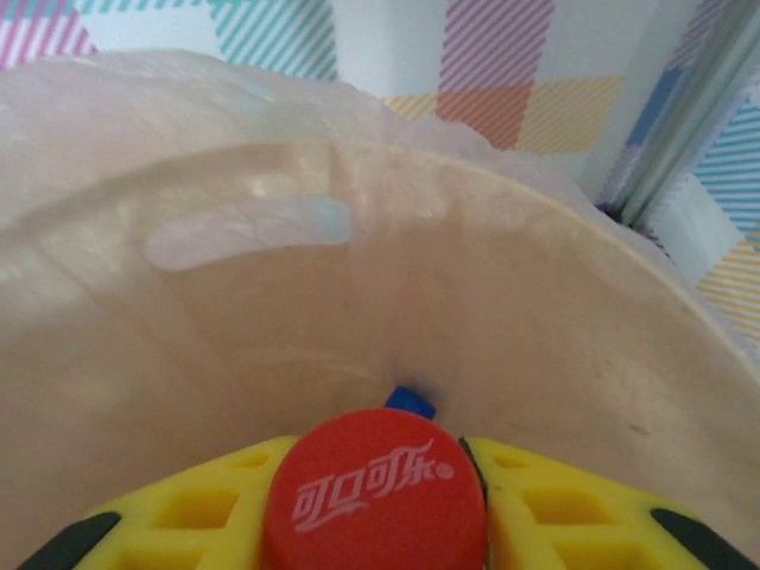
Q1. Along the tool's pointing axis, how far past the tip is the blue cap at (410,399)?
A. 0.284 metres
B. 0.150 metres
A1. B

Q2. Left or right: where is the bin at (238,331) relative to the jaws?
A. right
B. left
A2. B

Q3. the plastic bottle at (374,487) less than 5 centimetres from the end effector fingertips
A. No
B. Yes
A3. B

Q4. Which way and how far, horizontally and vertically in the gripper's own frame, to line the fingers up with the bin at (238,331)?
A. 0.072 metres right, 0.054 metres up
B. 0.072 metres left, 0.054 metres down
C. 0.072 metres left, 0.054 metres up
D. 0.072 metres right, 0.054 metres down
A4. B

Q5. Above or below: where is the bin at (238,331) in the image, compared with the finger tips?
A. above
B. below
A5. A

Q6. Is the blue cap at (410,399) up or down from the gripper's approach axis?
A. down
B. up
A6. A

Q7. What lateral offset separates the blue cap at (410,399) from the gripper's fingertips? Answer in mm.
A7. 19 millimetres right

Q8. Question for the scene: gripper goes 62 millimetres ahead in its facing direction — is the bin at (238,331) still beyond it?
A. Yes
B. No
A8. A

